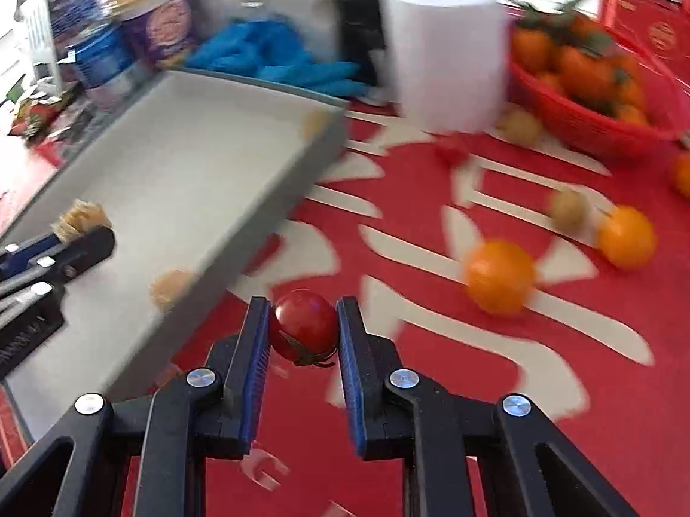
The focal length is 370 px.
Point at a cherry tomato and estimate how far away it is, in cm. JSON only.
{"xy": [304, 323], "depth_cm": 11.1}
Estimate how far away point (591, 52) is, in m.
0.170
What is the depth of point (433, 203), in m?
0.213
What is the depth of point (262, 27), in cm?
29.2
